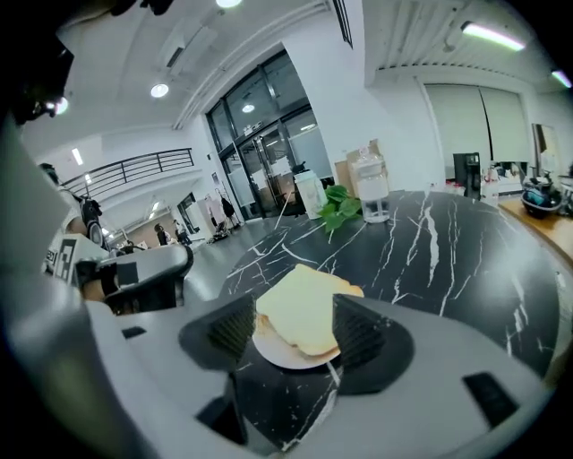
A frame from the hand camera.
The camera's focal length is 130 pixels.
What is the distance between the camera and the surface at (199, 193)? The depth is 15.5 ft.
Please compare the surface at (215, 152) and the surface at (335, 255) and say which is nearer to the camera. Pretty sure it's the surface at (335, 255).
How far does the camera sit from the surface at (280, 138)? Somewhere near 10.6 ft.
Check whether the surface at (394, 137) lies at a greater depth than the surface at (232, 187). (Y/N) N
